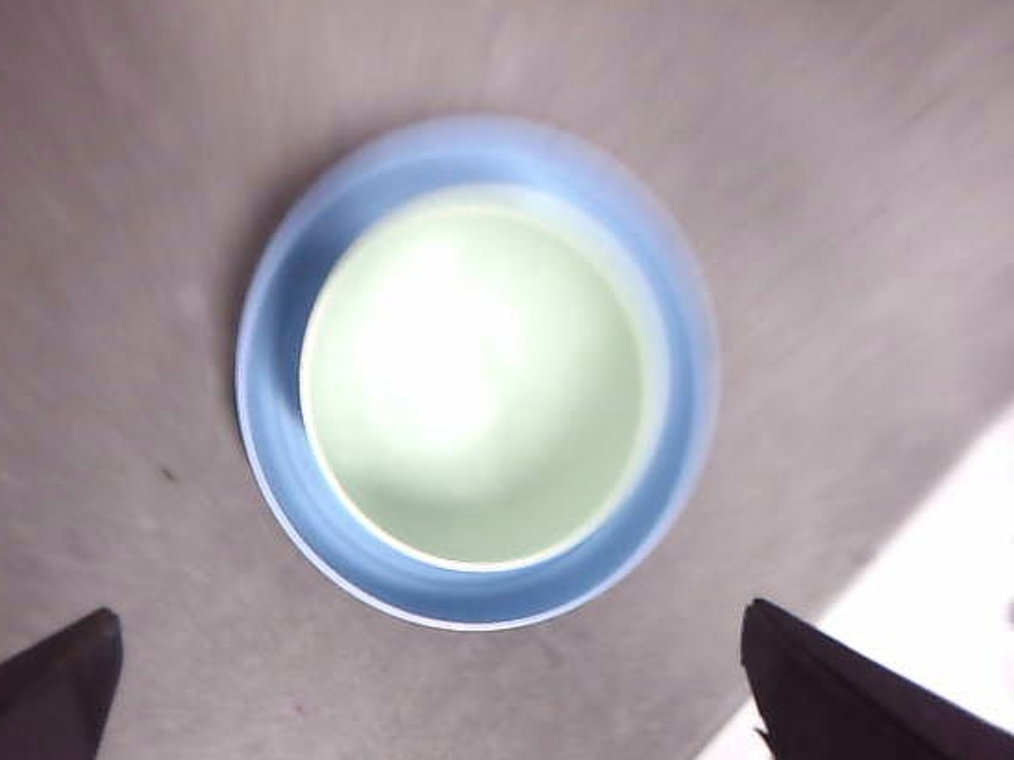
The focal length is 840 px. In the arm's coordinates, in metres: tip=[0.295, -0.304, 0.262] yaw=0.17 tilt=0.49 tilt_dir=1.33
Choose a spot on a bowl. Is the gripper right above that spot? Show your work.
Bowl: pixel (470, 376)
Where the gripper would land: (325, 547)
Gap right in the image ≈ 0.063 m
Gap up in the image ≈ 0.072 m
Image right, in the arm's axes = (cos(yaw), sin(yaw)) = (cos(0.17), sin(0.17)) = (0.986, 0.169)
Image up, in the arm's axes = (-sin(yaw), cos(yaw)) = (-0.169, 0.986)
Move = gap right × image right + gap up × image up = 0.063 × (0.986, 0.169) + 0.072 × (-0.169, 0.986) = (0.050, 0.082) m
Target = tip + move = (0.295, -0.304) + (0.050, 0.082) = (0.345, -0.222) m
Distance to move = √(0.050² + 0.082²) = 0.096 m
Lined up (within 0.02 m)? 0.096 ≥ 0.02, so no
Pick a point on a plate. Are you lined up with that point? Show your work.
Plate: pixel (274, 352)
Where the gripper would land: (325, 547)
Gap right in the image ≈ -0.021 m
Gap up in the image ≈ 0.079 m
Image right, in the arm's axes = (cos(yaw), sin(yaw)) = (cos(0.17), sin(0.17)) = (0.986, 0.169)
Image up, in the arm's axes = (-sin(yaw), cos(yaw)) = (-0.169, 0.986)
Move = gap right × image right + gap up × image up = -0.021 × (0.986, 0.169) + 0.079 × (-0.169, 0.986) = (-0.034, 0.074) m
Target = tip + move = (0.295, -0.304) + (-0.034, 0.074) = (0.261, -0.230) m
Distance to move = √((-0.034)² + 0.074²) = 0.081 m
Lined up (within 0.02 m)? 0.081 ≥ 0.02, so no
